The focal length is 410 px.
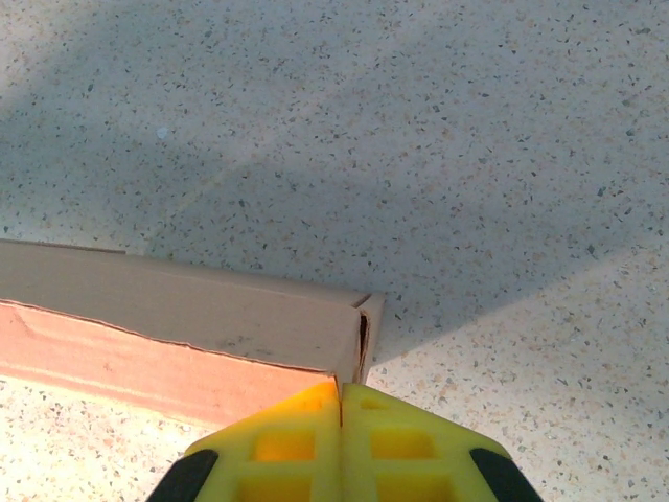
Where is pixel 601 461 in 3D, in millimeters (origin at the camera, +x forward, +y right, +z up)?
(191, 125, -98)

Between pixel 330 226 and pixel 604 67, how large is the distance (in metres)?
0.175

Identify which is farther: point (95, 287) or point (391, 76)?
point (391, 76)

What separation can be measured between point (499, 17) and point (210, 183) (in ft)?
0.642

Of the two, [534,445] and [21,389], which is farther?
[21,389]

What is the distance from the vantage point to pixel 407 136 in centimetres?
23.2

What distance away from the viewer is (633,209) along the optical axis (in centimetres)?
20.9

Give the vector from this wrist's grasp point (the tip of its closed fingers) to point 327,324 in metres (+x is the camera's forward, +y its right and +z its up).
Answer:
(0.024, -0.004, 0.015)

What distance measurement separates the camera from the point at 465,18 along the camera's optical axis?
0.240 m

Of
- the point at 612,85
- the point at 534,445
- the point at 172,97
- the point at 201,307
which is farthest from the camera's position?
the point at 172,97

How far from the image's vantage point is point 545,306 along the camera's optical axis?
20.7 cm

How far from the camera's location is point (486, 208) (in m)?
0.219

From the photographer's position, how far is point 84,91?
26.7 cm

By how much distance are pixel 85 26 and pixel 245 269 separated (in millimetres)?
208

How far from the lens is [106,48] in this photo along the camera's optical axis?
10.64 inches

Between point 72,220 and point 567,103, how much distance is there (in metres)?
0.298

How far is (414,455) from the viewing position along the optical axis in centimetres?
7.2

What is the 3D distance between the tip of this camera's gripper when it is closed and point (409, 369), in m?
0.125

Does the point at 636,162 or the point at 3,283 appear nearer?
the point at 3,283

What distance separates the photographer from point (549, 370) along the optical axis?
7.92 inches

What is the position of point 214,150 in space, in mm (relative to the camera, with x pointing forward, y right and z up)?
(246, -73, 63)

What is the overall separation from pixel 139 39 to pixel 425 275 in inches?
9.47

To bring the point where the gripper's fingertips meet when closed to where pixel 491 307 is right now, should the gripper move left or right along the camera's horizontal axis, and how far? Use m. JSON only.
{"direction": "right", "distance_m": 0.079}

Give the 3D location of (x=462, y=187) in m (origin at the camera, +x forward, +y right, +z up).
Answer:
(0.223, 0.069, 0.037)

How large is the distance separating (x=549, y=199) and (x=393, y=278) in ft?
0.304

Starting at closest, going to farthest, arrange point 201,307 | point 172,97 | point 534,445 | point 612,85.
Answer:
1. point 201,307
2. point 534,445
3. point 612,85
4. point 172,97

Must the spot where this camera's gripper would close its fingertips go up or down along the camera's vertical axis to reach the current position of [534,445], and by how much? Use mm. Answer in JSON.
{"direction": "down", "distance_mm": 57}
